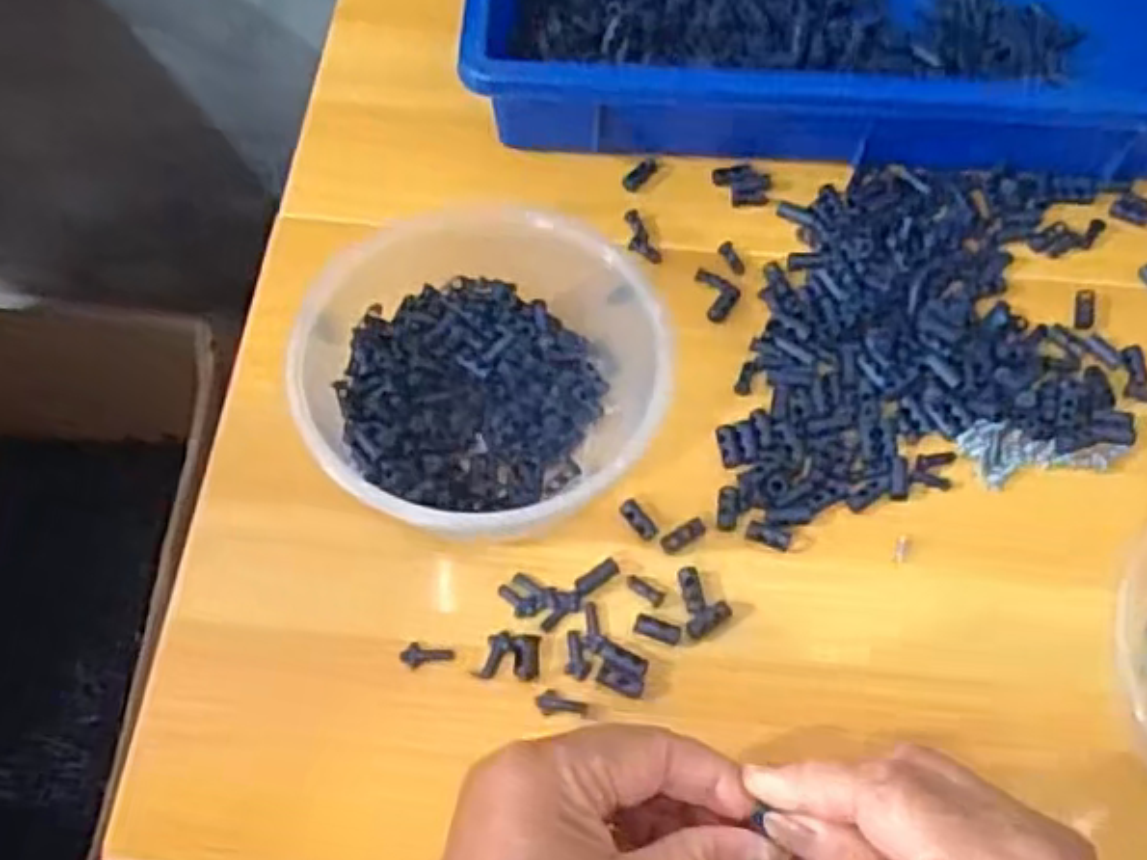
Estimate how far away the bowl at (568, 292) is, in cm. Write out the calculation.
Edges: (284, 372), (674, 372)
Physical size ≈ 15.6 cm
Size in pixels = 674 - 284 = 390 px
Focal length ≈ 1110 px
Distance = focal length * physical size / size in pixels = 1110 * 15.6 / 390 = 44.4 cm
